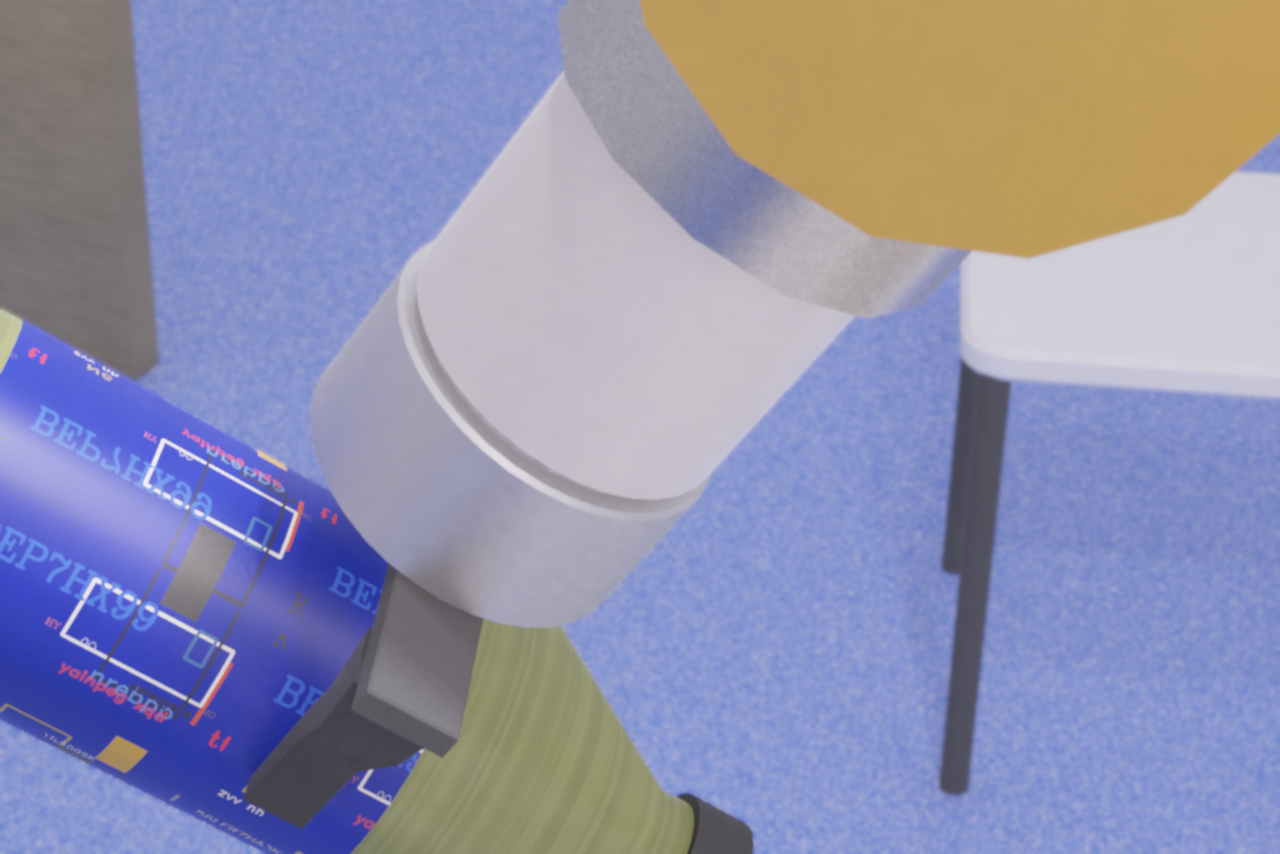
Prompt: Find which of the spot at (907, 327) and the spot at (244, 852) lies farther from the camera.
Response: the spot at (907, 327)

Prompt: Is the spot at (559, 665) farther from the camera than the spot at (642, 62)? Yes or no?
Response: yes

Prompt: How far into the scene is the spot at (1031, 334), counting from the camera?
Response: ~211 cm

Prompt: What is the true 3D distance from the spot at (907, 327) to the spot at (1131, 171)?
Response: ~283 cm

Prompt: Using depth, how far is the spot at (244, 852) from the spot at (1018, 324)?
Response: ~81 cm

